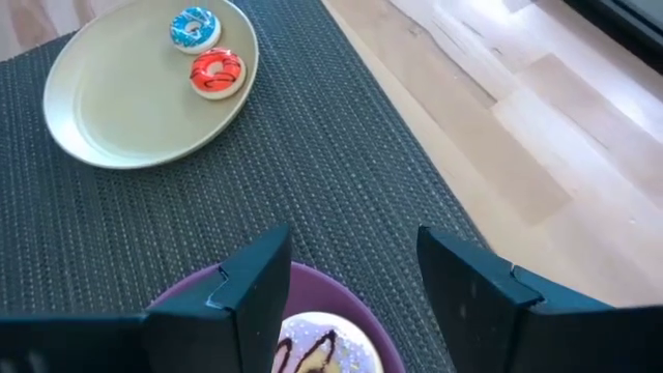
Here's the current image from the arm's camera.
[request] For this image, is point [277, 209] less than 5.4in away from the camera? Answer yes or no.
[reply] No.
[request] Point [183, 232] is it farther from camera than point [183, 38]? Answer yes or no.
[reply] No.
[request] Estimate depth: point [345, 95]. Report lengths in inches. Just the number.
[reply] 12.0
